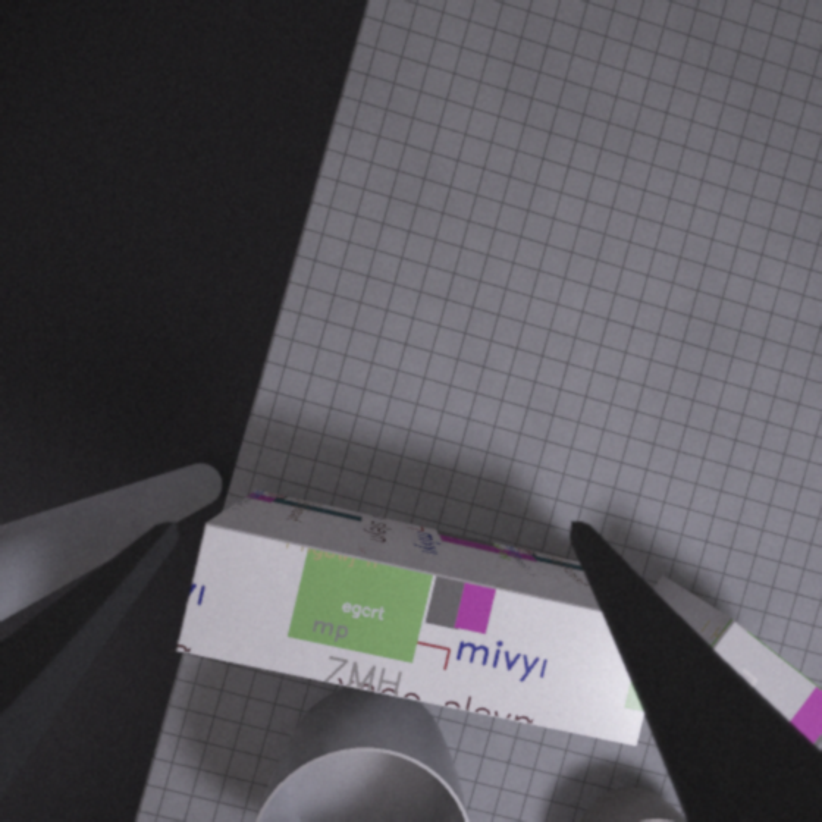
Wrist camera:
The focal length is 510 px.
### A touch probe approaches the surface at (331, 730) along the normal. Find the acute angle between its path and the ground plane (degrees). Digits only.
3

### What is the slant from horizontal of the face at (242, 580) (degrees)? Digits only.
0

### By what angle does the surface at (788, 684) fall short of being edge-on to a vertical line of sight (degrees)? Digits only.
90

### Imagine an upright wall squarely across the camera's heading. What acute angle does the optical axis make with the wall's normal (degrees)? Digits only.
87

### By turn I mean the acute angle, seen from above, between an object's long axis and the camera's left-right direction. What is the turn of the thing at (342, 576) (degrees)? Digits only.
13

